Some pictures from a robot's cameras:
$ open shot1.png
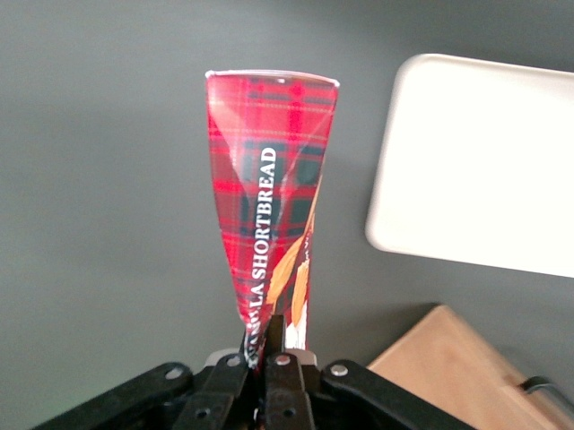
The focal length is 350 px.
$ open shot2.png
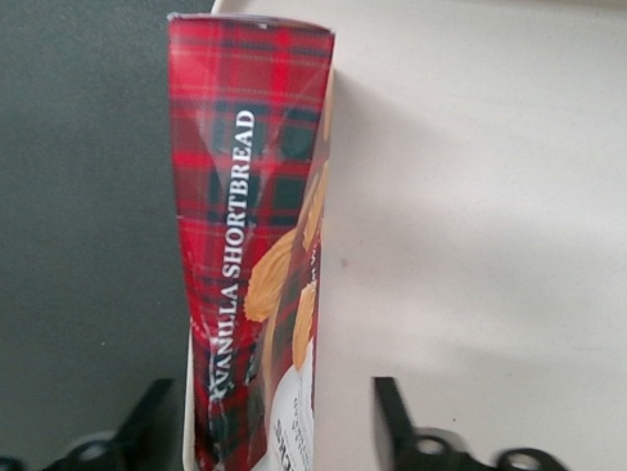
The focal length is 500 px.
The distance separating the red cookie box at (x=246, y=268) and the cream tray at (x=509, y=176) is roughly 15.4 centimeters.
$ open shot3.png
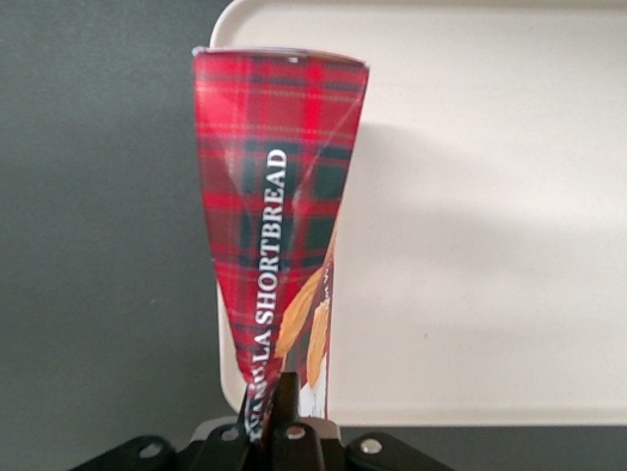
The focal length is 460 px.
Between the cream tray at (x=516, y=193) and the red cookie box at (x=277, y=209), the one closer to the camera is the red cookie box.
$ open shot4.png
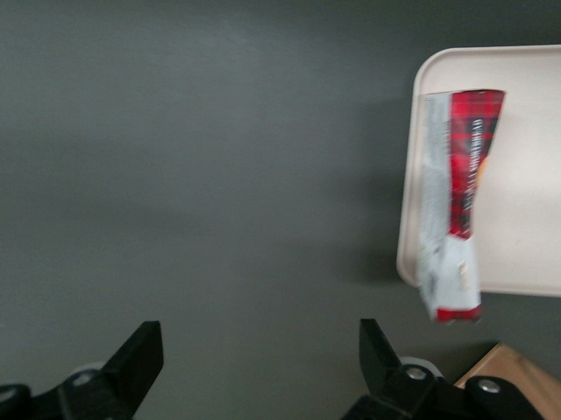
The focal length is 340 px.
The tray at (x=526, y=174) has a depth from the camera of 36.4 centimeters.
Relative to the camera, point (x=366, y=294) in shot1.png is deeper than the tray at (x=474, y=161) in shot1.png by 7.3 centimeters.
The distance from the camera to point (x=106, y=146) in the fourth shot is 42.9 centimeters.
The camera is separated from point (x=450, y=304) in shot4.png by 31.3 centimeters.
